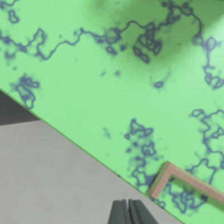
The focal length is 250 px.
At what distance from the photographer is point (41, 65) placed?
0.201 meters

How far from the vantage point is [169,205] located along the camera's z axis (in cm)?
20.4

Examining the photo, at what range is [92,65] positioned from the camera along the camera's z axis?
0.663 feet

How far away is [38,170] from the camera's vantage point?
1094 mm

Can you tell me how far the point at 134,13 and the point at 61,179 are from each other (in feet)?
3.301

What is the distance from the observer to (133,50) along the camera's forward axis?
203 mm

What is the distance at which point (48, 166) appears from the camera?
109.5 centimetres

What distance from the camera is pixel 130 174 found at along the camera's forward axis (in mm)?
203

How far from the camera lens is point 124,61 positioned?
0.665ft

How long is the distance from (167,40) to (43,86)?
10.8 centimetres

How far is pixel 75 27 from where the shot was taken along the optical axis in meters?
0.202

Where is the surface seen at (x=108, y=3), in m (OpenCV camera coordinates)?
(-0.003, -0.088, 0.202)

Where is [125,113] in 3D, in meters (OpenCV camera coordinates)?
(0.011, 0.002, 0.203)

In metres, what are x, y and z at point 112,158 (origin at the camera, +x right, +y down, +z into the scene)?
(0.000, 0.039, 0.203)
